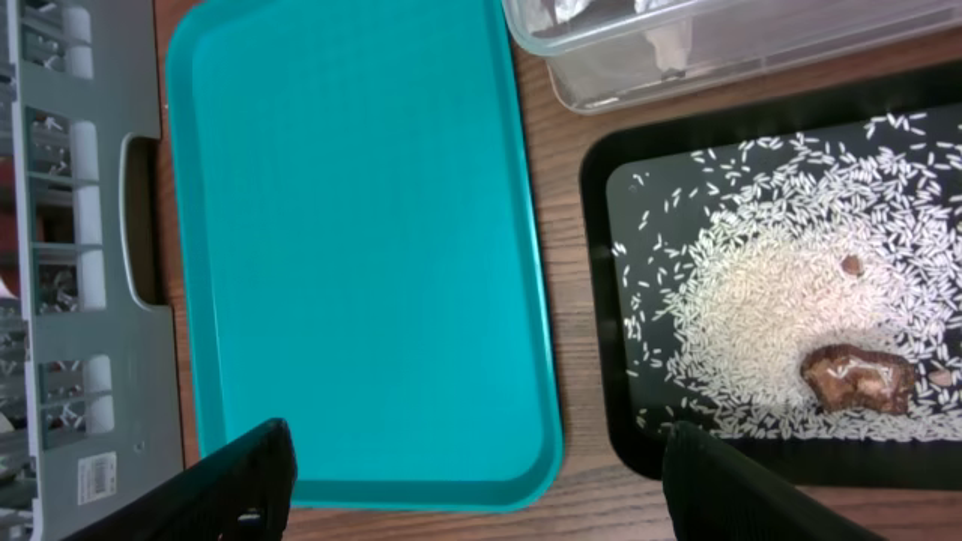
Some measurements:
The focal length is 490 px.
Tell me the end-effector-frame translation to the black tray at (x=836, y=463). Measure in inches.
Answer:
In the end effector's own frame, reaching the black tray at (x=836, y=463) takes a move of 7.4 inches to the right, 5.0 inches down and 4.6 inches forward.
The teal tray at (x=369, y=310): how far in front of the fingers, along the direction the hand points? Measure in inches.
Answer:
Moving straight along its axis, the tool tip reaches the level of the teal tray at (x=369, y=310) after 9.5 inches.
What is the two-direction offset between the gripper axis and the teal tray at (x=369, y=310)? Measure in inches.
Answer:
Aligning the claw with the teal tray at (x=369, y=310) in gripper coordinates takes 3.2 inches to the left and 4.2 inches down.
